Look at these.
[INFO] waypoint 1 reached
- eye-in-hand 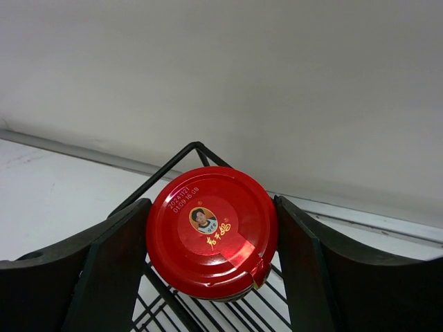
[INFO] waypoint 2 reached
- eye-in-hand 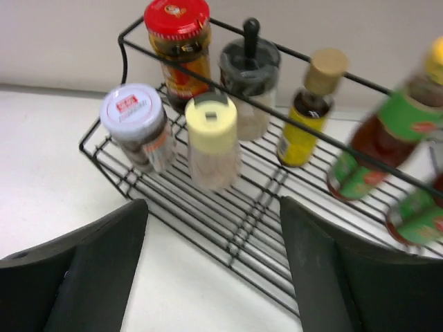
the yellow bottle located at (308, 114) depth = 24 cm.
